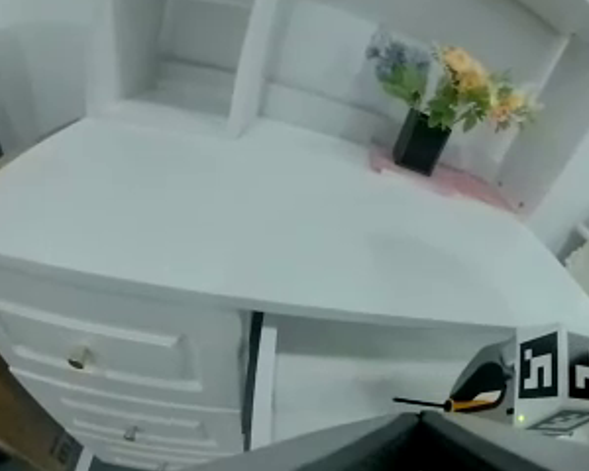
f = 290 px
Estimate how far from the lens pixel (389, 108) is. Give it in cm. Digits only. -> 71.9
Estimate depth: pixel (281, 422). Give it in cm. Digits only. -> 28.9
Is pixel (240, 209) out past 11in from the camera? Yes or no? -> yes
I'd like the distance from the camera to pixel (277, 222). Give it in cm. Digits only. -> 37.9
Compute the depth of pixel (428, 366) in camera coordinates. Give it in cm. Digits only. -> 37.1
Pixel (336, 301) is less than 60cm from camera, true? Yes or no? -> yes
